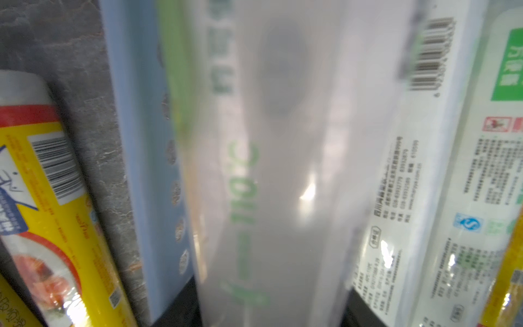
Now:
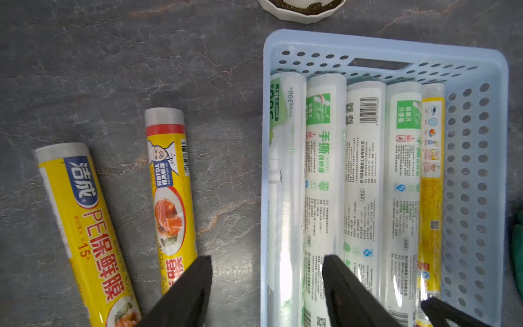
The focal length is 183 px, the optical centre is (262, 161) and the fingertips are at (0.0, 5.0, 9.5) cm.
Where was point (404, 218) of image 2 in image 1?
[464, 275]
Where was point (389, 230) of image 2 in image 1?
[428, 290]
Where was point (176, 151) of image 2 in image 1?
[20, 165]
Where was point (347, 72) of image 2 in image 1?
out of view
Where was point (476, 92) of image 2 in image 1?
out of view
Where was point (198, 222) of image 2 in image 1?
[125, 255]
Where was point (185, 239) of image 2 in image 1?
[87, 301]
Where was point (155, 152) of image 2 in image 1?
out of view
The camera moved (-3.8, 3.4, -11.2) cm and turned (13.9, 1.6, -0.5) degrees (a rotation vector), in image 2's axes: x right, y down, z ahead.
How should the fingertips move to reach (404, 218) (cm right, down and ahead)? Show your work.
Match in image 1: (464, 275)
Lens distortion: small
With the camera's turn undone = (464, 275) rotated by (-13.9, -1.6, 0.5) degrees = (493, 346)
Parallax in y = 346 − 218 = 128 px
Pixels from centre = 346 − 161 = 185 px
Depth = (focal length × move down − pixels from centre × move ahead) / parallax = (183 × 3.4 − 185 × (-11.2)) / 128 = (622.2 − (-2072)) / 128 = 2694.2 / 128 = 21.0 cm
Right of the camera ≈ 16.3 cm
Down from the camera ≈ 6.1 cm
Offset = (right, down, depth) − fingertips = (16.3, 6.1, 21.0) − (0.0, 5.0, 9.5) = (16.3, 1.1, 11.5) cm
Between the fingers? no
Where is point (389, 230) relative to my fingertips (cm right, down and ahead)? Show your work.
Match in image 1: (428, 290)
Lens distortion: small
With the camera's turn undone = (428, 290) rotated by (-13.9, -1.6, 0.5) degrees = (456, 368)
Parallax in y = 368 − 230 = 138 px
Pixels from centre = 368 − 161 = 207 px
Depth = (focal length × move down − pixels from centre × move ahead) / parallax = (183 × 3.4 − 207 × (-11.2)) / 138 = (622.2 − (-2318.4)) / 138 = 2940.6 / 138 = 21.3 cm
Right of the camera ≈ 14.7 cm
Down from the camera ≈ 7.5 cm
Offset = (right, down, depth) − fingertips = (14.7, 7.5, 21.3) − (0.0, 5.0, 9.5) = (14.7, 2.5, 11.8) cm
Between the fingers? no
